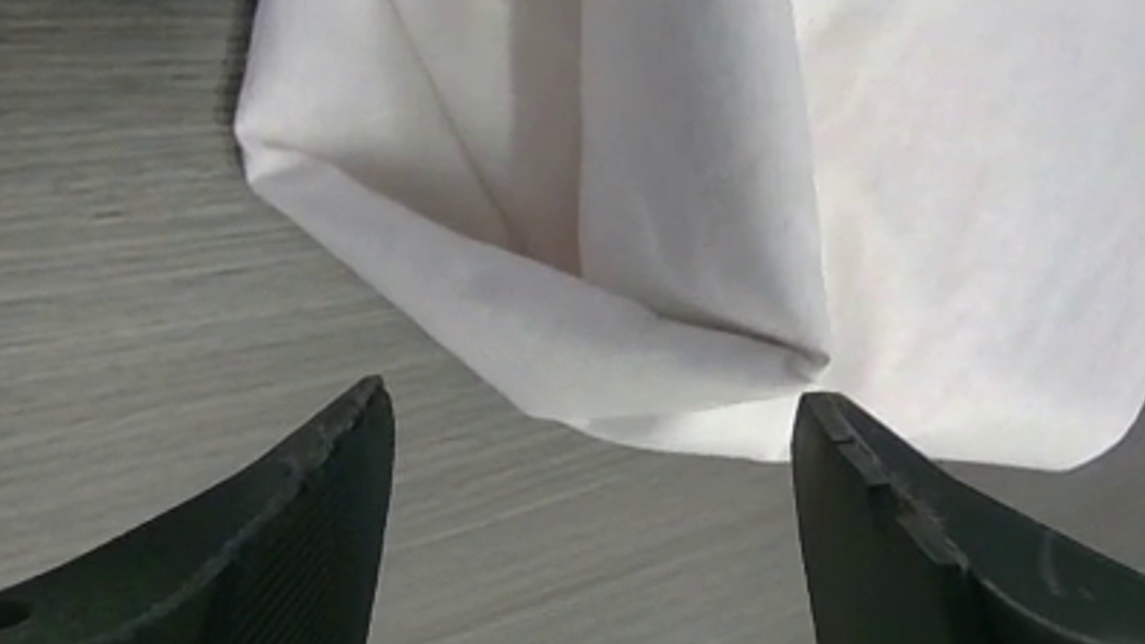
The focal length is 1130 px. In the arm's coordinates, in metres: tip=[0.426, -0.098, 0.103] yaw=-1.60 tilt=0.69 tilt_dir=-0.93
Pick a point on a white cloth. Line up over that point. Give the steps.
White cloth: pixel (619, 61)
Where the gripper would land: (377, 201)
Error right in the image ~ 0.033 m
Error up in the image ~ 0.028 m
Image right, in the arm's axes = (cos(yaw), sin(yaw)) = (cos(-1.60), sin(-1.60)) = (-0.029, -1.000)
Image up, in the arm's axes = (-sin(yaw), cos(yaw)) = (1.000, -0.029)
Move = error right * image right + error up * image up = 0.033 * (-0.029, -1.000) + 0.028 * (1.000, -0.029) = (0.027, -0.034) m
Target = tip + move = (0.426, -0.098) + (0.027, -0.034) = (0.453, -0.132) m
Length of the move = sqrt(0.027**2 + (-0.034)**2) = 0.043 m
Lined up already (within 0.02 m)? 0.043 >= 0.02, so no
